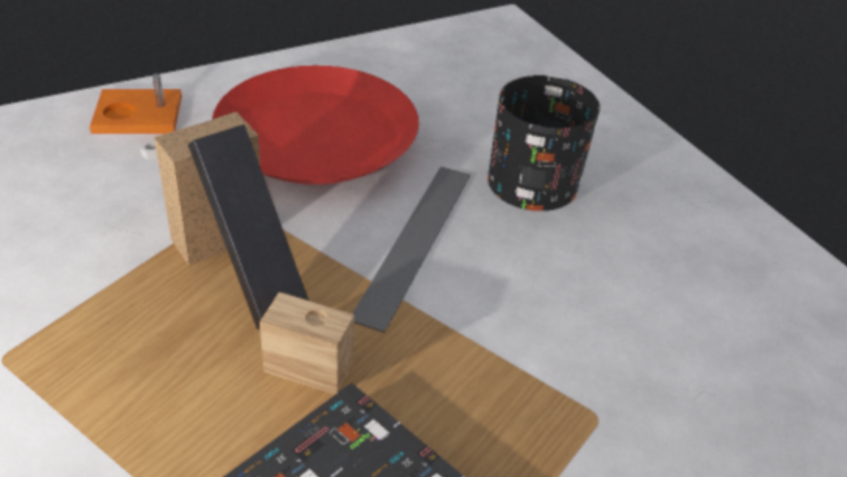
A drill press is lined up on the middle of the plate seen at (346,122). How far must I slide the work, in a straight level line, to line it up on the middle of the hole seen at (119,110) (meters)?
0.222 m

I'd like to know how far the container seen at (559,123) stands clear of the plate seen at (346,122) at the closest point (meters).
0.079 m

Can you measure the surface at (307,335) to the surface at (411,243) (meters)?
0.199 m

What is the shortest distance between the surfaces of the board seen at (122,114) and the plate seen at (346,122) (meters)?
0.049 m

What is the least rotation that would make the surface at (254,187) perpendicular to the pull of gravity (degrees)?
49 deg

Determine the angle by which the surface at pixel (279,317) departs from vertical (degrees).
89 deg

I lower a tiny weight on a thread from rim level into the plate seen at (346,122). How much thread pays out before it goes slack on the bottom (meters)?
0.022 m

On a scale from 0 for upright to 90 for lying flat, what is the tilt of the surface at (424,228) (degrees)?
90 deg

